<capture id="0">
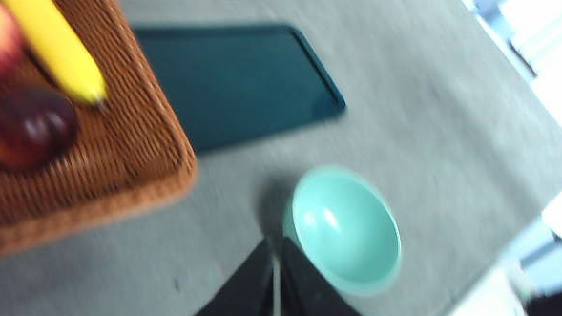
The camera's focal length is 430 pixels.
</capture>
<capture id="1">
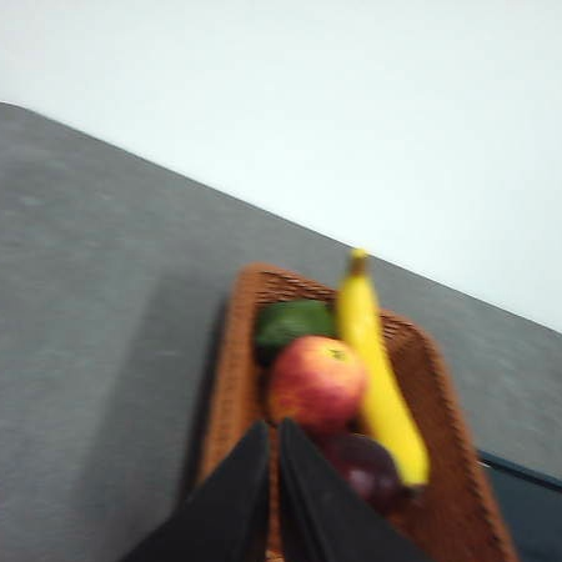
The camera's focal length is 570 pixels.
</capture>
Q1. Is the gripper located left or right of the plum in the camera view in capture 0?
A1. right

